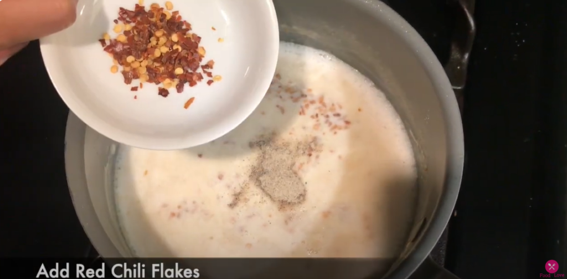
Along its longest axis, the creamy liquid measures 17.5cm.
